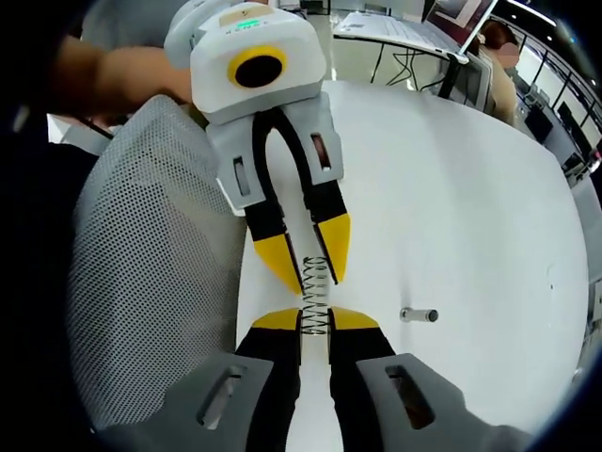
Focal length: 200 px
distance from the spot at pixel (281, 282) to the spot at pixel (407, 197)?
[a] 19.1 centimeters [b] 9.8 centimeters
[a]
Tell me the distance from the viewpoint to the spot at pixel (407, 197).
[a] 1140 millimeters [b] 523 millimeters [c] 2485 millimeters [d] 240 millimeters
[d]
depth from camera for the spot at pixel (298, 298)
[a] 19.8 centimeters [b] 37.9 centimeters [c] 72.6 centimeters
[a]
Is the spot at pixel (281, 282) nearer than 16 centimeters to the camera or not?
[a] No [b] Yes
[a]
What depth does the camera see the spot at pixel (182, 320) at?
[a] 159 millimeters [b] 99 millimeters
[a]
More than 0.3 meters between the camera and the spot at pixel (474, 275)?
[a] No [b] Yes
[a]
